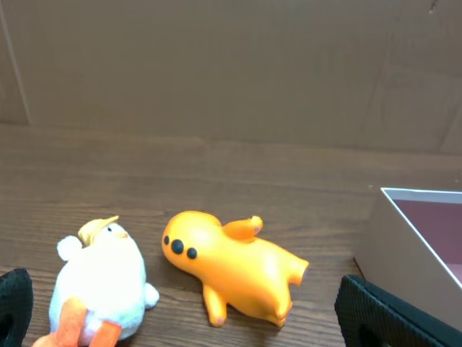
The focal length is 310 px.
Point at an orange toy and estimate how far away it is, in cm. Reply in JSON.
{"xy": [246, 269], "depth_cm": 26.0}
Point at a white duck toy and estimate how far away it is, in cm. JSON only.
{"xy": [101, 278], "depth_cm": 23.4}
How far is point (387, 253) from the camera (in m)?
0.281
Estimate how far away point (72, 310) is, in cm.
21.5
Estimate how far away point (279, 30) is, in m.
0.511
